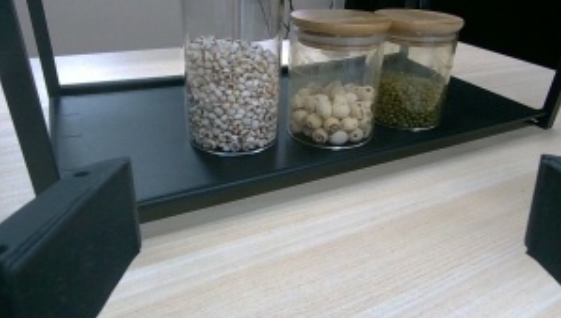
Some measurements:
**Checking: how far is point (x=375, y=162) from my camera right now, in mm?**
That's 297 millimeters.

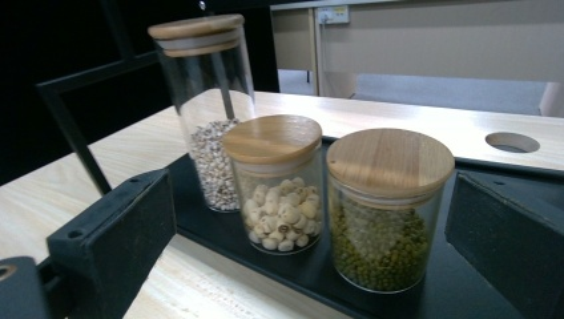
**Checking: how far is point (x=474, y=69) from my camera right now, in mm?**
That's 1554 millimeters.

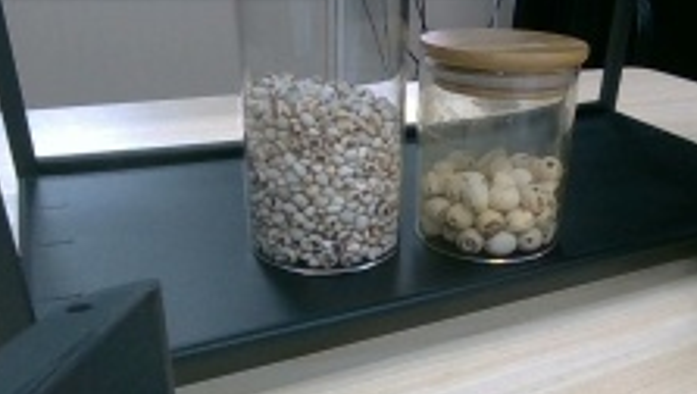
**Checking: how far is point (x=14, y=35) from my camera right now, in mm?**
That's 1787 millimeters.

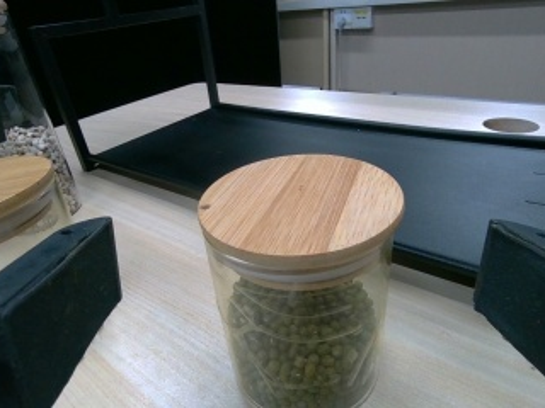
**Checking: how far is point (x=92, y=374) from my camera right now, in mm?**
That's 171 millimeters.

